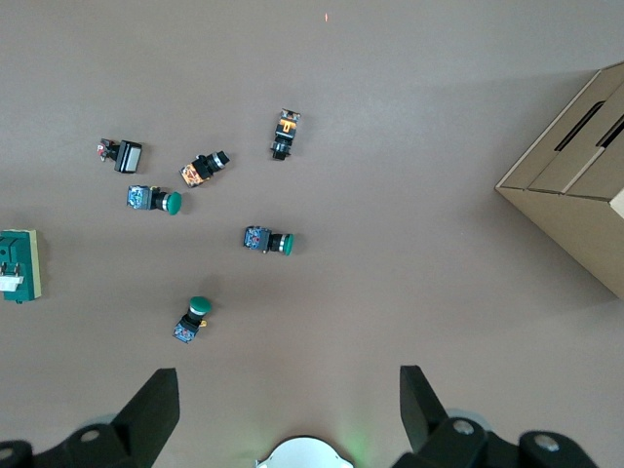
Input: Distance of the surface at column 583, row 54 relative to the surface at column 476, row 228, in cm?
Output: Around 31.5 cm.
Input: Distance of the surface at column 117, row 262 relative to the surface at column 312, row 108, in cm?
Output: Around 42.6 cm.
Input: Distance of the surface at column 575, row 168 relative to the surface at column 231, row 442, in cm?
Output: Around 73.2 cm.
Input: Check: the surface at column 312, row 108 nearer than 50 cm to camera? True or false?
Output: False.
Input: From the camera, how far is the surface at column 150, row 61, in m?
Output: Around 0.592 m.
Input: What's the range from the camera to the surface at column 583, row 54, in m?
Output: Around 0.587 m.
